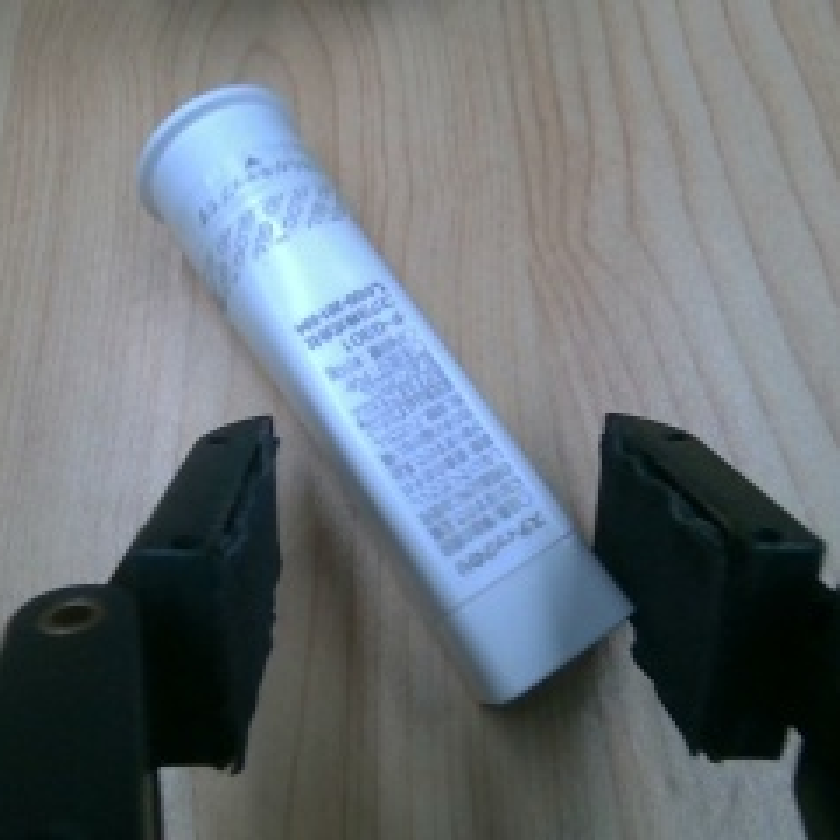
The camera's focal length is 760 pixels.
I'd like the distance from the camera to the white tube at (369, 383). 95 mm.
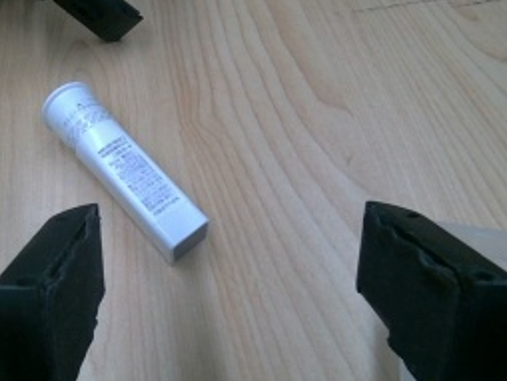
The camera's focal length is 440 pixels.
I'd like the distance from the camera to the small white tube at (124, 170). 173 mm.
